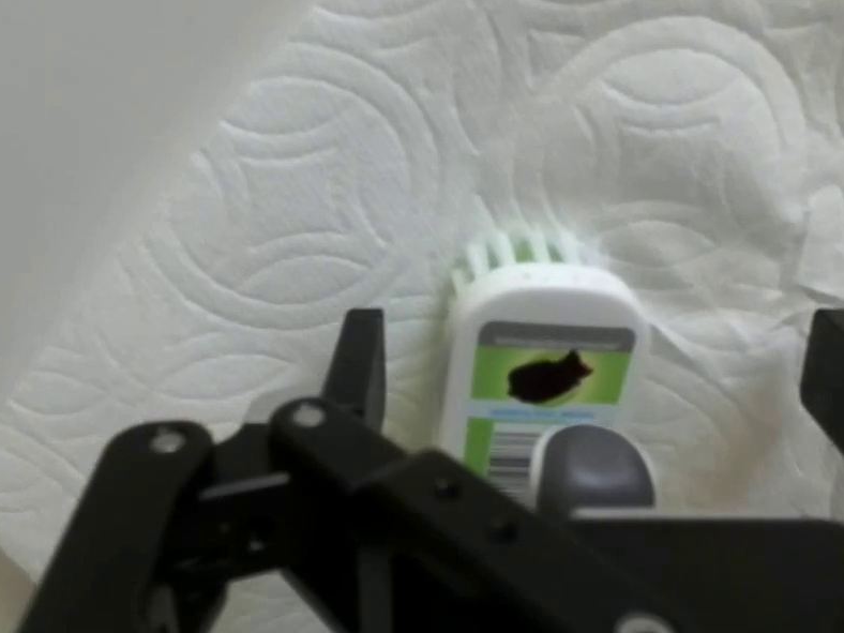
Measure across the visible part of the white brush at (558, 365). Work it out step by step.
True size ~ 3.4 cm
Opposite edges: (450, 356), (630, 371)
Size in pixels = sqrt((630 - 450)**2 + (371 - 356)**2) = 181 px
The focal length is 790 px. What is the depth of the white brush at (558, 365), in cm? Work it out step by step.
Depth = focal length * true size / size in pixels = 790 * 3.4 / 181 = 14.8 cm
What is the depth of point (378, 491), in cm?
9.0
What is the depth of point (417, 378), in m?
0.173
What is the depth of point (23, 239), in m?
0.165
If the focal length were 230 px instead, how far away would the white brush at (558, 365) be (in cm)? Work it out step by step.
Depth = focal length * true size / size in pixels = 230 * 3.4 / 181 = 4.3 cm
